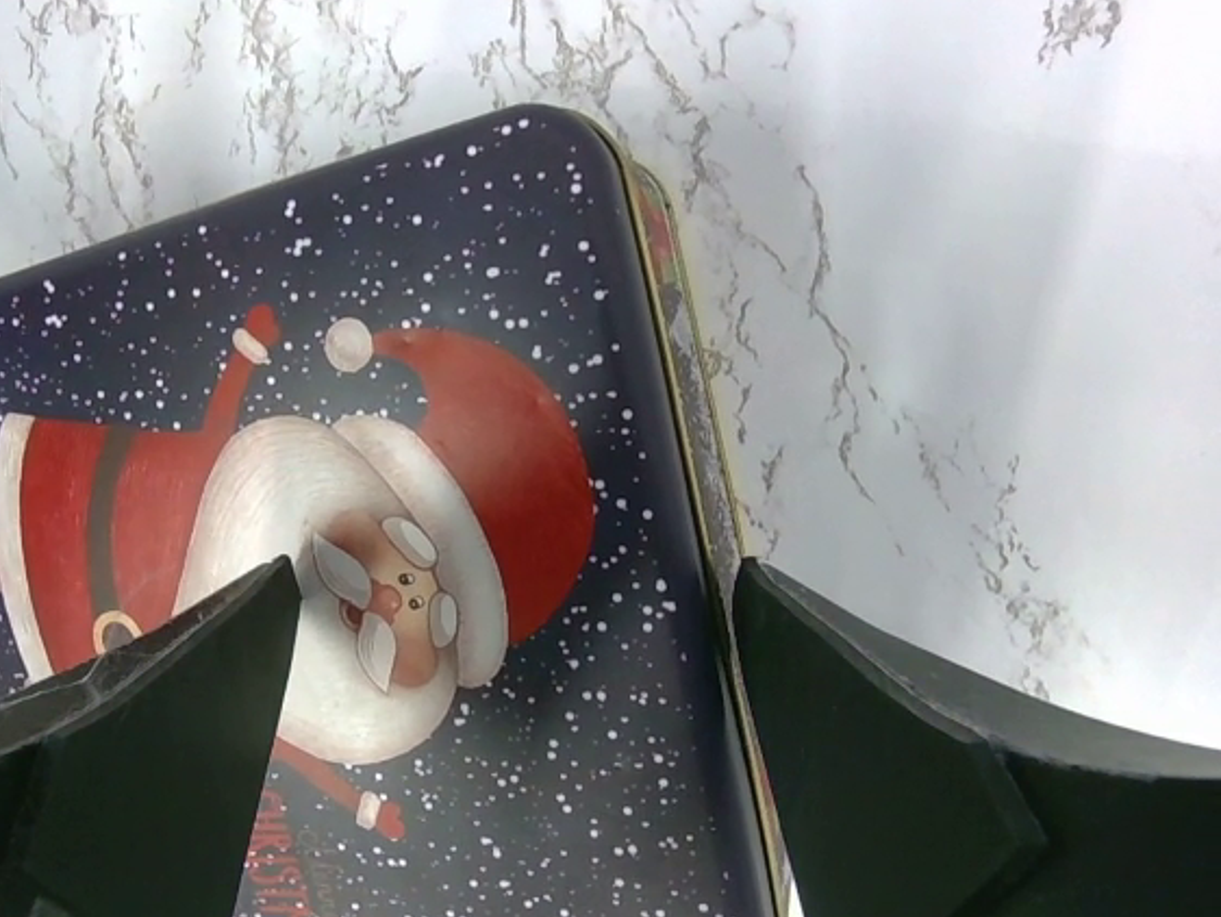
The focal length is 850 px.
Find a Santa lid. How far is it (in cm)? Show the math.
Location: (489, 472)
Endpoints: (406, 329), (548, 617)
Size in pixels = √((548 − 406)² + (617 − 329)²) = 321 px
True size ≈ 5.3 cm
Depth = focal length × true size / size in pixels = 850 × 5.3 / 321 = 14.0 cm
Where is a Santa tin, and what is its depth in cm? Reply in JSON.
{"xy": [383, 368], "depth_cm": 14.1}
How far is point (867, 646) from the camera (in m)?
0.102
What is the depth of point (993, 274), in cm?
16.4
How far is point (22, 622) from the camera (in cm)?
17.8
